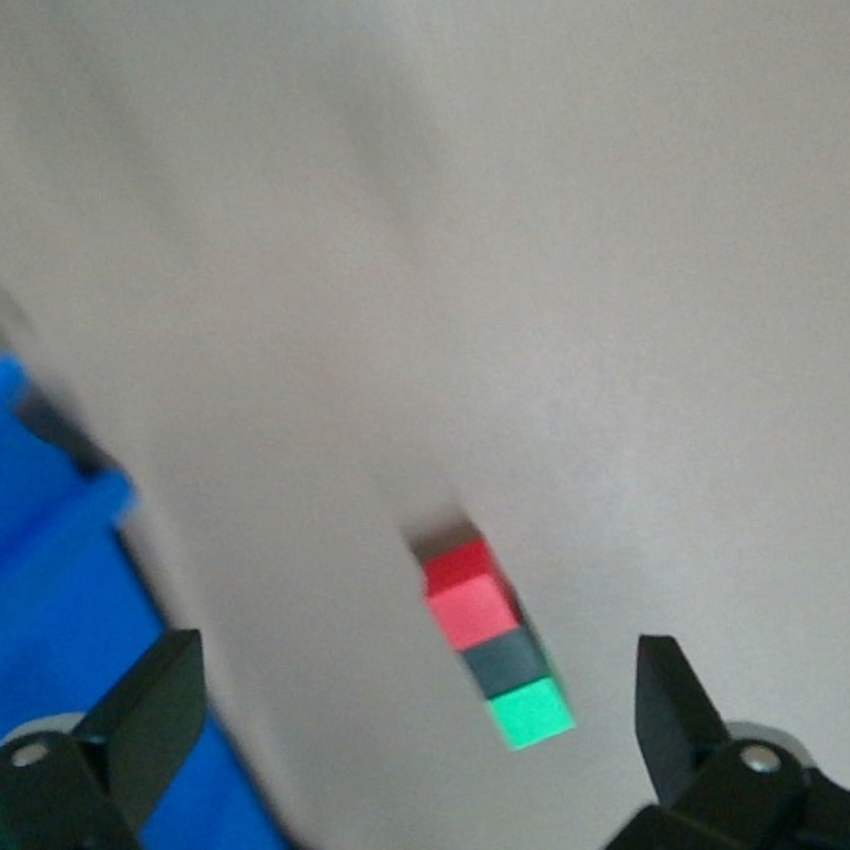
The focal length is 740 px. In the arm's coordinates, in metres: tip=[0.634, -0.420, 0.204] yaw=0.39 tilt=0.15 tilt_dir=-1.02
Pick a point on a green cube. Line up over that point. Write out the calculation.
Green cube: pixel (531, 715)
Going straight down, the gripper lands at: (436, 435)
Gap right in the image ≈ 0.042 m
Gap up in the image ≈ -0.134 m
Image right, in the arm's axes = (cos(yaw), sin(yaw)) = (cos(0.39), sin(0.39)) = (0.925, 0.380)
Image up, in the arm's axes = (-sin(yaw), cos(yaw)) = (-0.380, 0.925)
Move = gap right × image right + gap up × image up = 0.042 × (0.925, 0.380) + (-0.134) × (-0.380, 0.925) = (0.090, -0.108) m
Target = tip + move = (0.634, -0.420) + (0.090, -0.108) = (0.724, -0.528) m
Length of the move = √(0.090² + (-0.108)²) = 0.141 m
Lined up before moving (within 0.02 m)? 0.141 ≥ 0.02, so no
